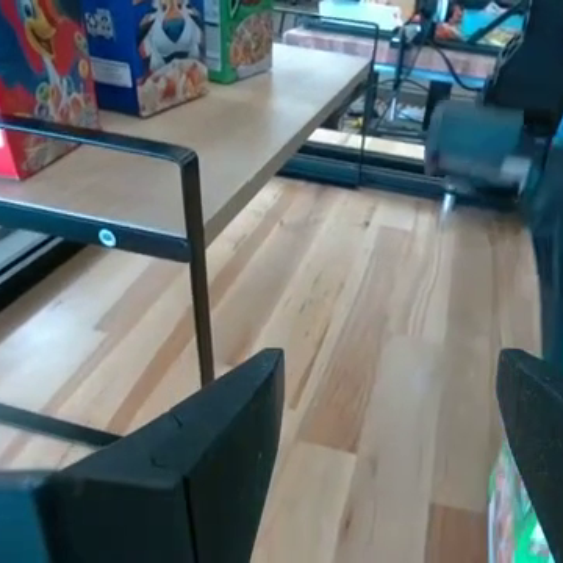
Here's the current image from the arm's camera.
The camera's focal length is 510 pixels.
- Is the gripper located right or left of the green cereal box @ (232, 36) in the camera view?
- Right.
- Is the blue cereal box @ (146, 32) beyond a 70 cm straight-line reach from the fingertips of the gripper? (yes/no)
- No.
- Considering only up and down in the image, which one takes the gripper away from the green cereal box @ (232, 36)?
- Down.
